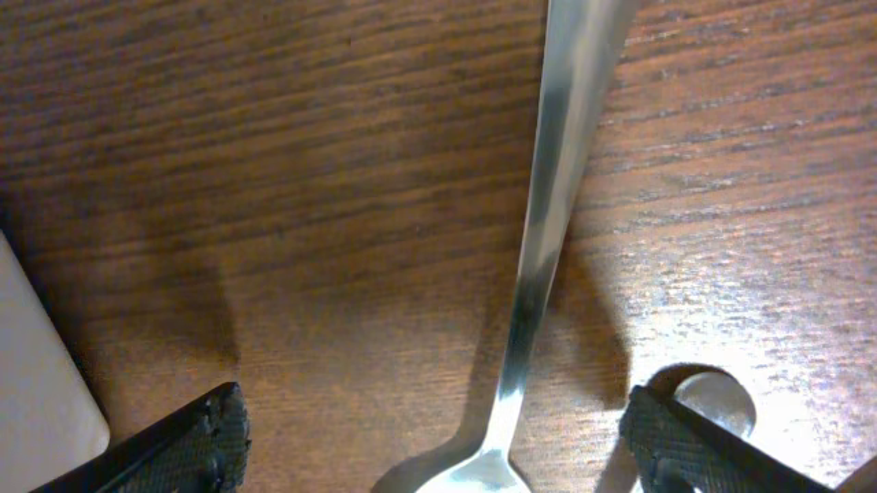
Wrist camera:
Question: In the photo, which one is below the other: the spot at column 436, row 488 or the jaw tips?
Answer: the spot at column 436, row 488

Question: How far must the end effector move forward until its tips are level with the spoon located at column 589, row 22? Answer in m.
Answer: 0.019

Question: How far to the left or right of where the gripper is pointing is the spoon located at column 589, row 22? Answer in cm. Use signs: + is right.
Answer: 2.9

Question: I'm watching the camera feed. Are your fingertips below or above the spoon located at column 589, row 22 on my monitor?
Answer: below

